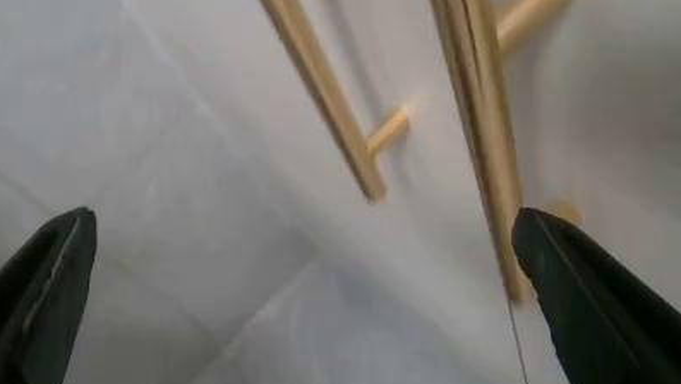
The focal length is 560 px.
Need the closer of the spot at pixel (520, 321) and the spot at pixel (114, 381) to the camera.
1. the spot at pixel (520, 321) 2. the spot at pixel (114, 381)
Answer: 1
Ranking the spot at pixel (206, 290) and the spot at pixel (311, 139) by distance from the camera, which comes out farther?
1. the spot at pixel (311, 139) 2. the spot at pixel (206, 290)
Answer: 2
Looking at this photo, what's the depth of the spot at pixel (96, 333)?
1. 0.332 m 2. 1.588 m 3. 0.726 m
Answer: 3
Could you check which is nearer to the camera, the spot at pixel (98, 84) or the spot at pixel (429, 168)?
1. the spot at pixel (98, 84) 2. the spot at pixel (429, 168)
Answer: 2
